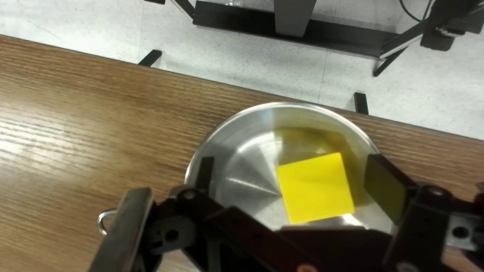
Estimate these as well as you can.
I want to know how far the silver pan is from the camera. 20.0cm.
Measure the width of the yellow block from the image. 4.1cm.
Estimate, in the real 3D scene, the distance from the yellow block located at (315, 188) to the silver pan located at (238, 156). 5.8cm.
